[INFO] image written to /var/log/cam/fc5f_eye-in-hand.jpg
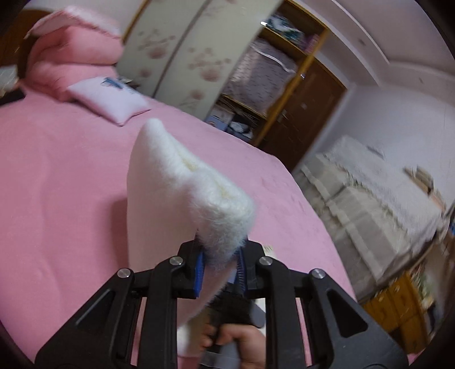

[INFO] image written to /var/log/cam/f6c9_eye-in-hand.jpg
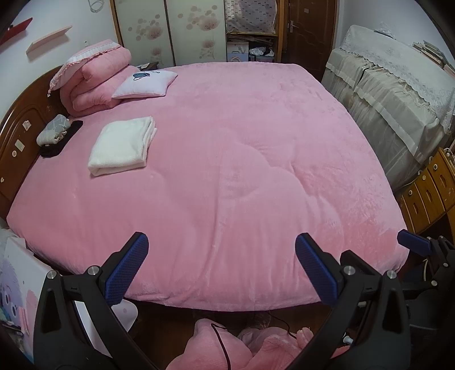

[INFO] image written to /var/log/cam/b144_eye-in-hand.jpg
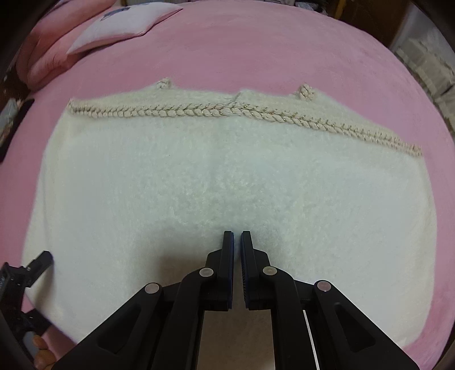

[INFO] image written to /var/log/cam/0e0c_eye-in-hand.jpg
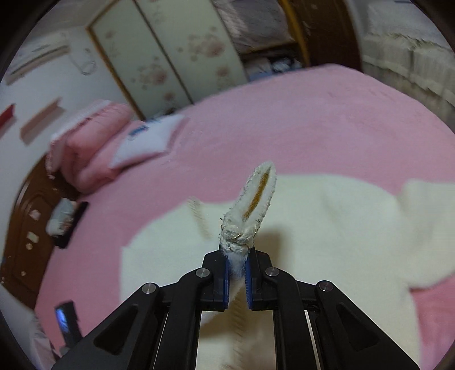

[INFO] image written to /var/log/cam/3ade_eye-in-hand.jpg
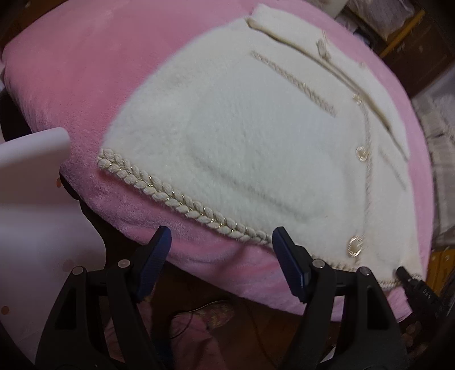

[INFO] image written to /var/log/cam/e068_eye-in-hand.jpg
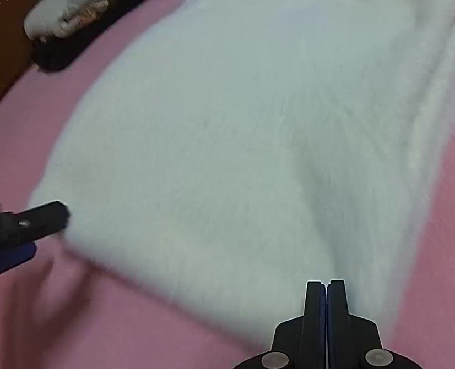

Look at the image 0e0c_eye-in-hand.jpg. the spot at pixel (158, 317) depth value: 59 mm
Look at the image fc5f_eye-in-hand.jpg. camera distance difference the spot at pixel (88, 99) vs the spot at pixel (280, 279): 619 mm
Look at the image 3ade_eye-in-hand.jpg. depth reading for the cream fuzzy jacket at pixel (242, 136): 174 mm
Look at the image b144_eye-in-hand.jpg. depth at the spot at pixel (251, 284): 76 mm
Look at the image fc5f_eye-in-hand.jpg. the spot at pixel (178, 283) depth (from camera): 69 mm
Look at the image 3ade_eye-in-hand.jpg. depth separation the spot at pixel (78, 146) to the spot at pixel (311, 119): 71 mm
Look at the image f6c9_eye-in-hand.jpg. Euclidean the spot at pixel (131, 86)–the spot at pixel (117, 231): 1232 mm
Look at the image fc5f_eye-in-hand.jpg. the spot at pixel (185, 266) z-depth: 80 mm
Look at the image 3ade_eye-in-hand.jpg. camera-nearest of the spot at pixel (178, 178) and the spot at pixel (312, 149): the spot at pixel (178, 178)
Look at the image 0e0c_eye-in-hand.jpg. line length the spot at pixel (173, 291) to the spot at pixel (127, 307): 25 mm
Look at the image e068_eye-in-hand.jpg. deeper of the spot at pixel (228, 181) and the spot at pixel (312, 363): the spot at pixel (228, 181)
